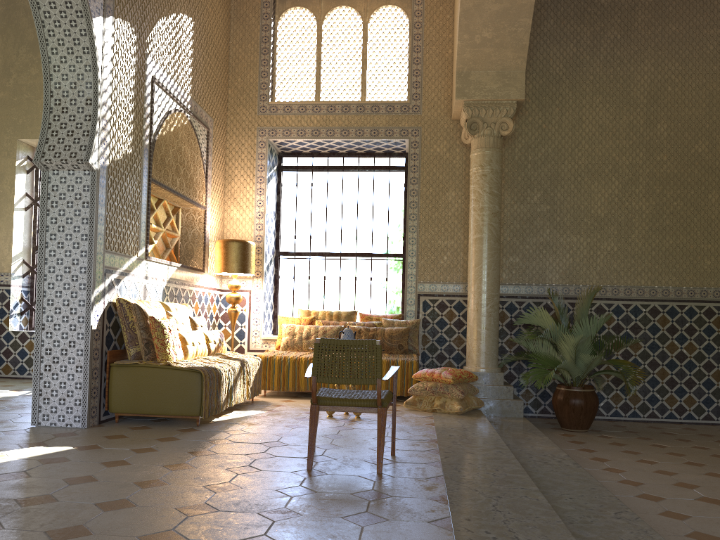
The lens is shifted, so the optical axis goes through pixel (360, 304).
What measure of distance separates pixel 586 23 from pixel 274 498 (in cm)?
1116

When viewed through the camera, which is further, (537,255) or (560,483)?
(537,255)

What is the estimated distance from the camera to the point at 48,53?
24.6ft

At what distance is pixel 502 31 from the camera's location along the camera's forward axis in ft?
34.6

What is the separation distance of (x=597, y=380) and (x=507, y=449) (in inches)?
195

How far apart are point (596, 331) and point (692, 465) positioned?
2854 mm

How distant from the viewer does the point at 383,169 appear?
43.3 ft

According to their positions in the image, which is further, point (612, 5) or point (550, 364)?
point (612, 5)

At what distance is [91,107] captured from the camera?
752cm

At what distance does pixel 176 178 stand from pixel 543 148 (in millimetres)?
6838

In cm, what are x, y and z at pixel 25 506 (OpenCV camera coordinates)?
(-236, 142, 439)

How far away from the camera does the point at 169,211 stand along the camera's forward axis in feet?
34.2

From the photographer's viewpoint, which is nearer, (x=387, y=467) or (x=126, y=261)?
(x=387, y=467)

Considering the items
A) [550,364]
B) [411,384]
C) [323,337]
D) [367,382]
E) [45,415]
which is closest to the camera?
[367,382]

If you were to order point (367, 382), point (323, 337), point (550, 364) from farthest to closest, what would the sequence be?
point (323, 337)
point (550, 364)
point (367, 382)

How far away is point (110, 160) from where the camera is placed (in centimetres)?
786

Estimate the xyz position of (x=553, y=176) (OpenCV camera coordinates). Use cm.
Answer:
(371, -247, 1193)

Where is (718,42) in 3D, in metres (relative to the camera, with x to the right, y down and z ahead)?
(6.76, -4.94, 11.72)

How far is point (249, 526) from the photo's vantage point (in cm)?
408

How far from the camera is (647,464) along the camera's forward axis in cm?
802

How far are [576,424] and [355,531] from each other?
7.22 m

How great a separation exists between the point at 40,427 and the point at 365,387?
5.14m

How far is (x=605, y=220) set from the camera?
38.8 ft
